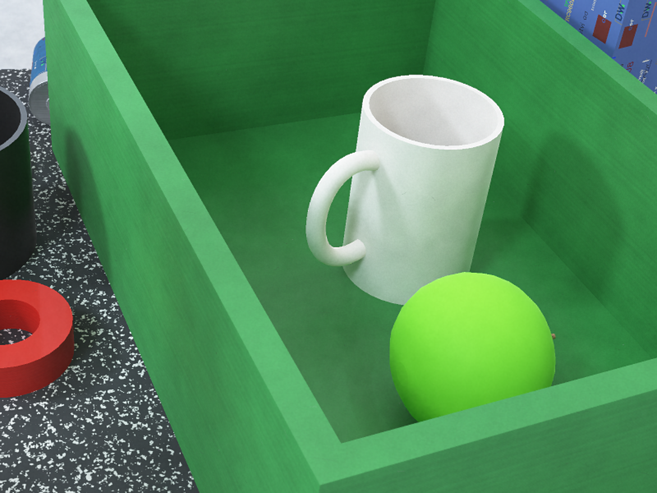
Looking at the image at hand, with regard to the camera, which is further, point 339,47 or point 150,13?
point 339,47

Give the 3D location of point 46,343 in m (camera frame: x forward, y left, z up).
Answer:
(0.502, 0.131, -0.045)

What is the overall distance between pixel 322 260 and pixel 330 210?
0.090 meters

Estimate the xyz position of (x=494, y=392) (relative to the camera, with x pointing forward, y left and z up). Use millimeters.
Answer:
(456, -70, -61)

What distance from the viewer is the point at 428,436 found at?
34.4cm

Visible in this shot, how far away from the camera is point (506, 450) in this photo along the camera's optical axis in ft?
1.167

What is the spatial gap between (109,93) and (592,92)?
25.0 cm

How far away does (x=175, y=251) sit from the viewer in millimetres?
432

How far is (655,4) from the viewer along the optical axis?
599 mm

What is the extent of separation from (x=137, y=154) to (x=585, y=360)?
0.828 feet

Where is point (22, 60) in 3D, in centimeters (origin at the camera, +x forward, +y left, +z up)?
(215.2, 60.8, 36.9)

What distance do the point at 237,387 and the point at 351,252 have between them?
188 mm

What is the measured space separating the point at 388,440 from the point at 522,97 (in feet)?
1.099

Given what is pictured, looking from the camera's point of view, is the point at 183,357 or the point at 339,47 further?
the point at 339,47

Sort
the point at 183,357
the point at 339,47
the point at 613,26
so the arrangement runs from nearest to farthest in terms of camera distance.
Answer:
the point at 183,357 < the point at 613,26 < the point at 339,47

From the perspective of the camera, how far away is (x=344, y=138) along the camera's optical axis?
27.56 inches

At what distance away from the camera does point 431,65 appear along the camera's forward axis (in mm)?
717

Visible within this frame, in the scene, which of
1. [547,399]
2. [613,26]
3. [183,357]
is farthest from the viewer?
[613,26]

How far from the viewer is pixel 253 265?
588 mm

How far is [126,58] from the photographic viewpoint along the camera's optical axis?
24.83 inches

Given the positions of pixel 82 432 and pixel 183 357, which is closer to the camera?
pixel 183 357

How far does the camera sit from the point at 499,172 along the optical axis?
2.178ft

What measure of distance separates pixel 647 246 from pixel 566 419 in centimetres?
21.5
